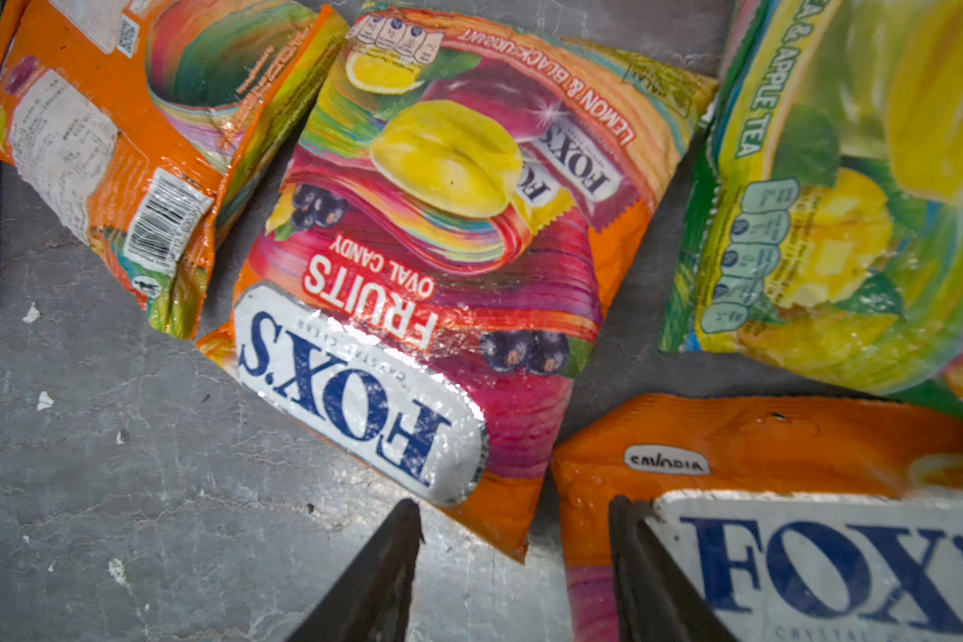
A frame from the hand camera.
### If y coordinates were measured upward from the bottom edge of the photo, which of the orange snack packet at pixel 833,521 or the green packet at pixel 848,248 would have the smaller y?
the orange snack packet

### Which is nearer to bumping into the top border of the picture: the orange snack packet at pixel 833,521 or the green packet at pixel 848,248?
the green packet

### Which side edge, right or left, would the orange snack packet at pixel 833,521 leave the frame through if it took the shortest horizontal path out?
right

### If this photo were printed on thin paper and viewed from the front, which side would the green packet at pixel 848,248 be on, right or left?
right

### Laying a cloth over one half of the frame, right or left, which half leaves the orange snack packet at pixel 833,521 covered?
right

